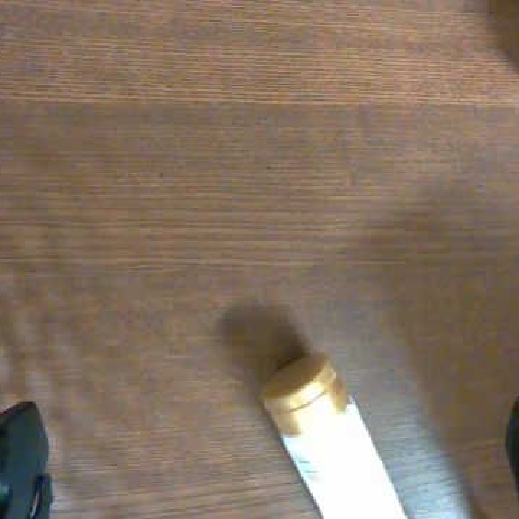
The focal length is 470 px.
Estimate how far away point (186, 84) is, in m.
0.293
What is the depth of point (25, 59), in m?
0.279
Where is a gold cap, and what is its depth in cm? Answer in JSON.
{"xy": [304, 394], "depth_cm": 26.2}
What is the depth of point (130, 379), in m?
0.296
